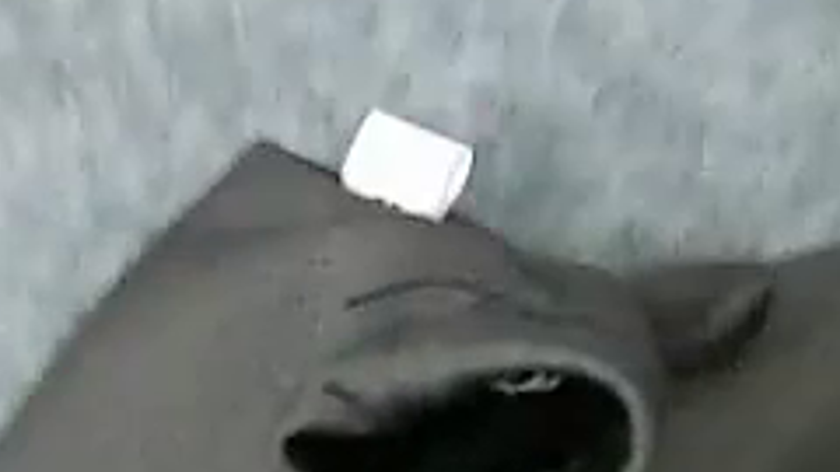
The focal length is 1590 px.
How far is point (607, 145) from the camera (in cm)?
20.5
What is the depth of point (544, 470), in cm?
12.2
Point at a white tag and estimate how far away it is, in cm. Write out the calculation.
Position in the image: (400, 162)
Endpoints: (350, 145), (461, 189)
Span in the image = √((461 - 350)² + (189 - 145)²) = 119 px
True span ≈ 1.4 cm
Depth = focal length × true span / span in the image = 1590 × 1.4 / 119 = 18.7 cm
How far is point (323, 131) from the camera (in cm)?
20.3
